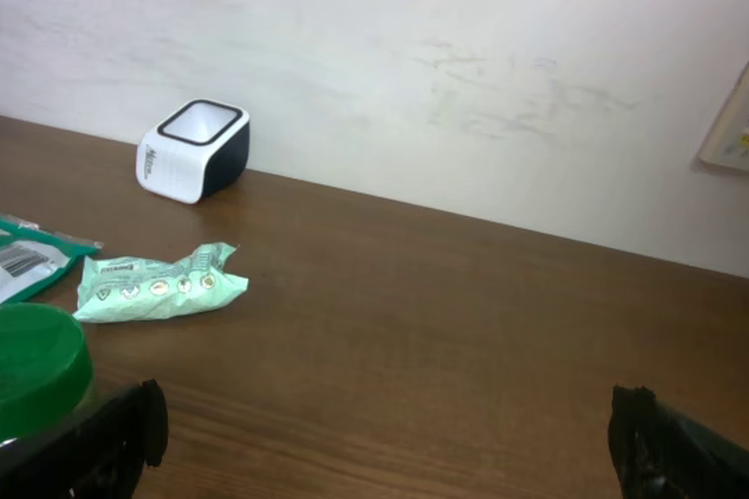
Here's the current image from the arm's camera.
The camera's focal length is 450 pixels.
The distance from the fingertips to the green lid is 18.4 centimetres.
